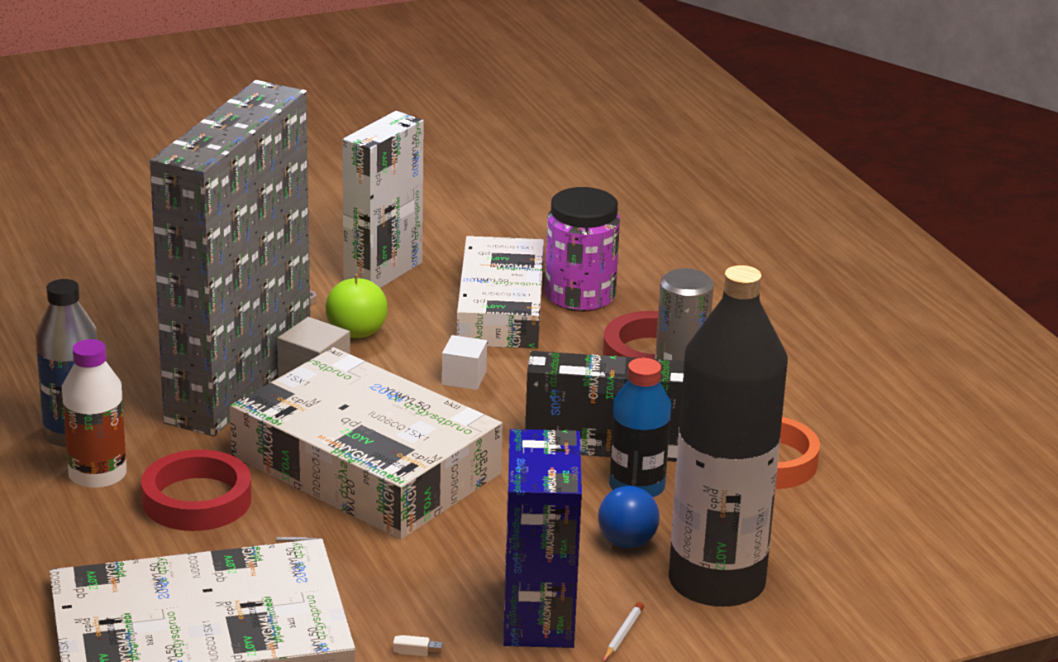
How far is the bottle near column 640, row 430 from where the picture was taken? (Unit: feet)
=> 7.3
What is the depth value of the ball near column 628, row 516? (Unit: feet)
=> 7.1
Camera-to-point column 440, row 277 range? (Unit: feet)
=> 8.6
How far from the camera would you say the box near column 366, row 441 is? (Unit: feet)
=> 7.3
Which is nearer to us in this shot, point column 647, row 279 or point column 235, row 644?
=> point column 235, row 644
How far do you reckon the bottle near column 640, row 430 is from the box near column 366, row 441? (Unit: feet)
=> 0.8
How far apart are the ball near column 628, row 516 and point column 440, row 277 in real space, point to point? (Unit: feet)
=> 1.8
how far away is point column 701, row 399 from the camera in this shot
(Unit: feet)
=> 6.7
